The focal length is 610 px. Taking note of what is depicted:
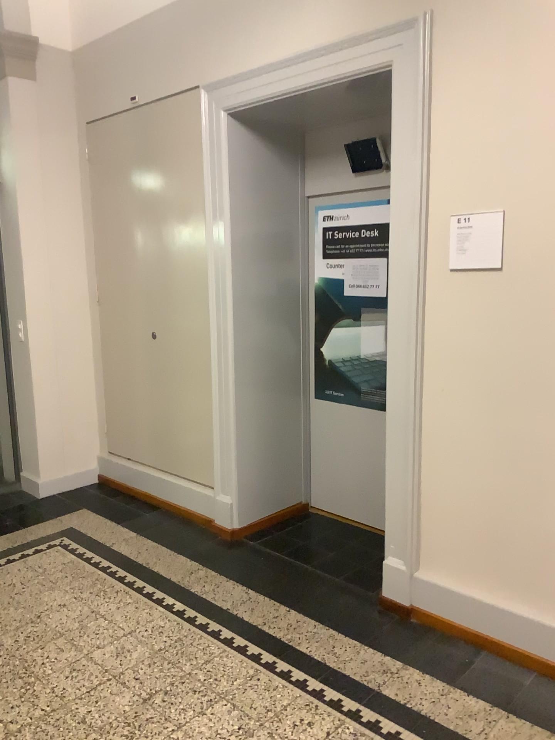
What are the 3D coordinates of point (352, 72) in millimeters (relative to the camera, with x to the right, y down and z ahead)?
(329, -1247, 2645)

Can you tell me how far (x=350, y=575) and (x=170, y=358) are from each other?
5.47 feet

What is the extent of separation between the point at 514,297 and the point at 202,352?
1.84 metres

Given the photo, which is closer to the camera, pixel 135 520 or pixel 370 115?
pixel 370 115

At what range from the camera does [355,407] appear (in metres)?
3.65

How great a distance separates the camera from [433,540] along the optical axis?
2.67m

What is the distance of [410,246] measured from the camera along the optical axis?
2508 millimetres

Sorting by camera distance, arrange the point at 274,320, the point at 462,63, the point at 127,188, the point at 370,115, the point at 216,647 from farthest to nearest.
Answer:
the point at 127,188, the point at 274,320, the point at 370,115, the point at 216,647, the point at 462,63

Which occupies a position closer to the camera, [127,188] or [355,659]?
[355,659]

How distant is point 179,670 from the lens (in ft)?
7.80

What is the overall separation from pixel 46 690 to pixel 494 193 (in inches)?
98.1

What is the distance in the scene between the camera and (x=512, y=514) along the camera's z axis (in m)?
2.40

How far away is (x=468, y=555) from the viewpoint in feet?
8.39

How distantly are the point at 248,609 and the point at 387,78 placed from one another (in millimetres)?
2490

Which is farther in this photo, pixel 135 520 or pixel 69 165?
pixel 69 165

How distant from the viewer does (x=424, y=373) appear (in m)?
2.57

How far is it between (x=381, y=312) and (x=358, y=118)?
1.04 metres

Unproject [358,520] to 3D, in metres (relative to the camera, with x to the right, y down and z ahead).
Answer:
(0.50, 0.97, 3.75)

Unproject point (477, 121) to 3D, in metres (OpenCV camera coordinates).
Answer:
(0.76, -0.90, 2.31)

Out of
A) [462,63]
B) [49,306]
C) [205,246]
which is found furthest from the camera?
[49,306]

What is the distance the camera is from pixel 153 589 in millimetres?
2963

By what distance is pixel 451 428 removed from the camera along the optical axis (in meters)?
2.55

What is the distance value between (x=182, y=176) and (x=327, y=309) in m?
1.15
